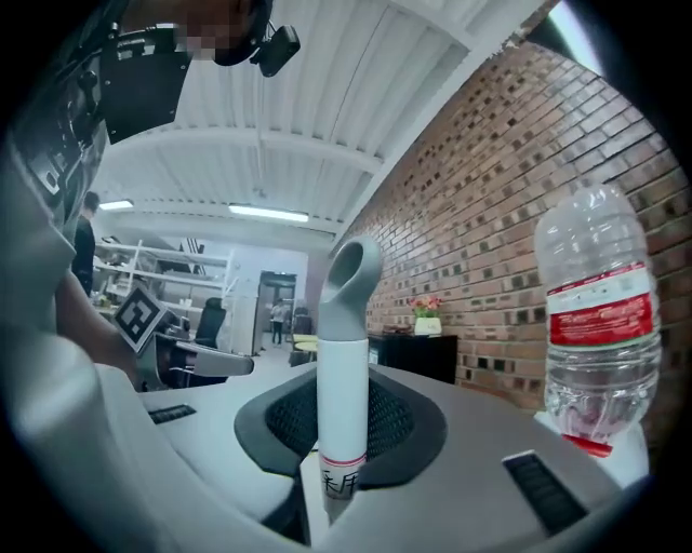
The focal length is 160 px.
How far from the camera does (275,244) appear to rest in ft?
12.23

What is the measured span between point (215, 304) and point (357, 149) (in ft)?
9.92

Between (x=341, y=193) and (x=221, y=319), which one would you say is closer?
(x=221, y=319)

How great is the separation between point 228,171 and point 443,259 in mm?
3089

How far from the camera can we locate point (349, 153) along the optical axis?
1.78 m

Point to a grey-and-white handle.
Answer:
(343, 367)

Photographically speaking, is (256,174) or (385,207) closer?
(385,207)

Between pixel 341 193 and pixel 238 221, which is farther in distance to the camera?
pixel 238 221

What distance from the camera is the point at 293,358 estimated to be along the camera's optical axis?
3.71 metres

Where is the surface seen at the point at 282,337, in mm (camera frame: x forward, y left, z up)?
(5227, 2044, -2202)

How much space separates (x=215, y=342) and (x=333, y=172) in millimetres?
3003

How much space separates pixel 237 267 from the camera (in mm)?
3027

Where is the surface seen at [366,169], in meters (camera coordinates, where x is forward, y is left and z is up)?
(1.912, -0.315, 1.381)

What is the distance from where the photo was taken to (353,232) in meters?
2.53

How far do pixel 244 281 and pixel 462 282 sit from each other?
4530 mm

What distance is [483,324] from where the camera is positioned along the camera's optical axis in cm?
57.1

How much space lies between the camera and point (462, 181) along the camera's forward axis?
73.1 cm

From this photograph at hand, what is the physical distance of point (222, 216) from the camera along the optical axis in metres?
3.17
